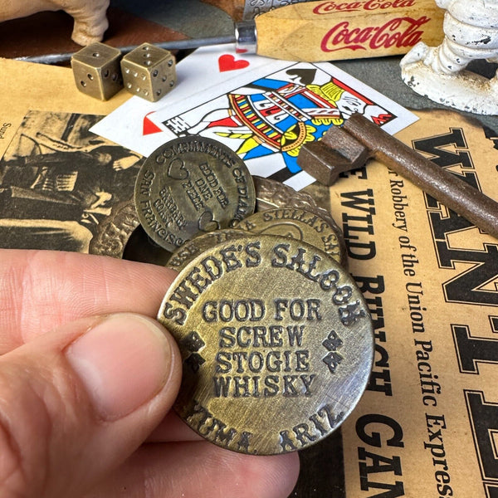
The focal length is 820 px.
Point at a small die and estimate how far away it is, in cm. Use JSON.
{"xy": [98, 70], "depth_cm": 25.5}
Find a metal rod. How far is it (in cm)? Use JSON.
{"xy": [130, 47], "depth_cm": 28.2}
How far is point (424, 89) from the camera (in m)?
0.271
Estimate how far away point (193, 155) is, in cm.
22.9
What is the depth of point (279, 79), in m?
0.275
